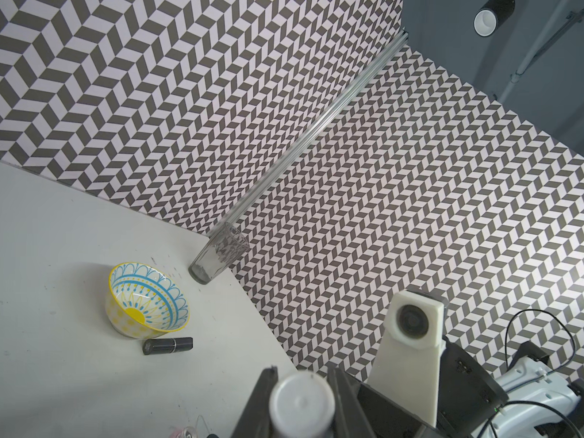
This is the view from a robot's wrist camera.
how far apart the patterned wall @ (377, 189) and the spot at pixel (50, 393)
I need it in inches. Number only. 30.8
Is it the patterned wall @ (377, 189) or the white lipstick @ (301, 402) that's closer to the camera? white lipstick
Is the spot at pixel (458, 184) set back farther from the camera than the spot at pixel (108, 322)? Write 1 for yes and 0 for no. 1
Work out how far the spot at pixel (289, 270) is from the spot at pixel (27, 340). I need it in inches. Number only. 23.8
